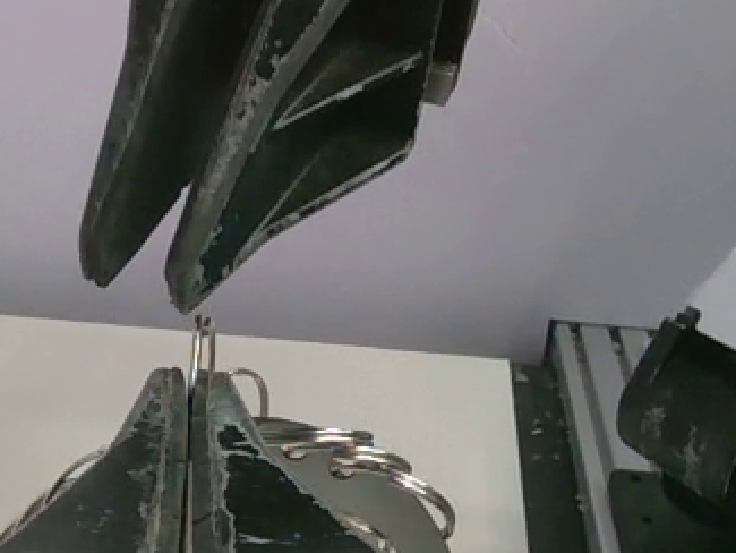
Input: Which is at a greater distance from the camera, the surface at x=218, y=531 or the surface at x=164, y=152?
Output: Farther: the surface at x=164, y=152
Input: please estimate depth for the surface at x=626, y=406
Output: Maybe 49.3 centimetres.
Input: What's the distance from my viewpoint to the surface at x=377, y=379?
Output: The depth is 73.6 centimetres.
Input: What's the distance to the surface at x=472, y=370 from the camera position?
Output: 75.5 centimetres from the camera.
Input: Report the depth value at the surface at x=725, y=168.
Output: About 77.0 centimetres.
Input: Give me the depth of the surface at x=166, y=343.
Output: It's roughly 76.5 centimetres from the lens.
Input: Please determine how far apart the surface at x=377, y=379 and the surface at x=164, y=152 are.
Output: About 56.5 centimetres apart.
